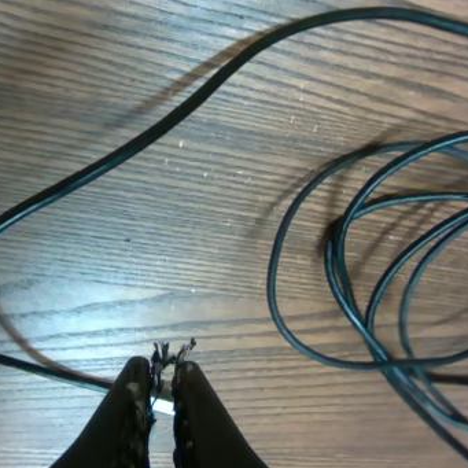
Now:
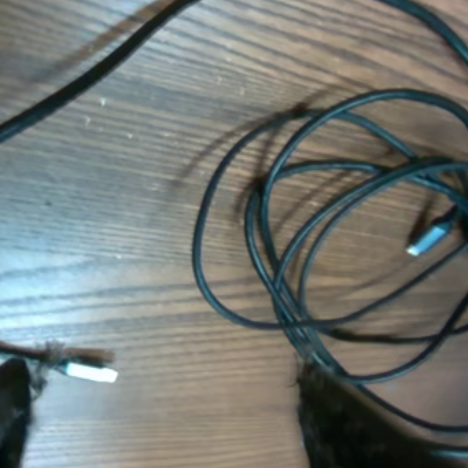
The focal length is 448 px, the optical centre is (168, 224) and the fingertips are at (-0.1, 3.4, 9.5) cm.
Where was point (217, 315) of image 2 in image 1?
[292, 350]
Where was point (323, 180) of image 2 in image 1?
[398, 213]
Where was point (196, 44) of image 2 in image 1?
[270, 86]
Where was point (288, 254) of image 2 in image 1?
[379, 290]
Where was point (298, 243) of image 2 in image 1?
[388, 279]
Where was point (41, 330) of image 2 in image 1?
[118, 361]
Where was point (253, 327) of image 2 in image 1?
[329, 363]
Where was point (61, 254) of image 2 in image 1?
[137, 288]
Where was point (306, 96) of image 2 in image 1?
[381, 131]
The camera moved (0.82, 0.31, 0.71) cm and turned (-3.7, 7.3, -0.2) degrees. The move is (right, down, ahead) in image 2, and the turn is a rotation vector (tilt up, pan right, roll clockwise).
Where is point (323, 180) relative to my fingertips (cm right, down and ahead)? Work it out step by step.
In image 1: (398, 213)
Lens distortion: small
With the camera's turn undone = (398, 213) rotated by (3.7, -7.3, 0.2) degrees = (331, 186)
Shift in x = 331 - 323 = 8 px, too small to triangulate
Depth: about 24.2 cm
Right of the camera = (x - centre x) * depth / focal length = (323 - 168) * 24.2 / 448 = 8.4 cm
Down from the camera = (y - centre y) * depth / focal length = (180 - 224) * 24.2 / 448 = -2.4 cm
From the fingertips = (right, down, depth) - fingertips = (8.4, -2.4, 24.2) - (-0.1, 3.4, 9.5) = (8.5, -5.8, 14.7) cm
Is that point where the fingertips would close? no
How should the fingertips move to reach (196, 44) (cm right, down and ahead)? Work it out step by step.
In image 1: (270, 86)
Lens distortion: small
With the camera's turn undone = (270, 86) rotated by (3.7, -7.3, 0.2) degrees = (213, 57)
Shift in x = 213 - 196 = 17 px
Pixels from centre = 213 - 168 = 45 px
Depth = (focal length * move right - pixels from centre * move ahead) / shift = (448 * 0.82 - 45 * 0.71) / 17 = (367.36 - 31.95) / 17 = 335.41 / 17 = 19.7 cm
Right of the camera = (x - centre x) * depth / focal length = (196 - 168) * 19.7 / 448 = 1.2 cm
Down from the camera = (y - centre y) * depth / focal length = (44 - 224) * 19.7 / 448 = -7.9 cm
From the fingertips = (right, down, depth) - fingertips = (1.2, -7.9, 19.7) - (-0.1, 3.4, 9.5) = (1.3, -11.3, 10.2) cm
Is that point where the fingertips would close? no
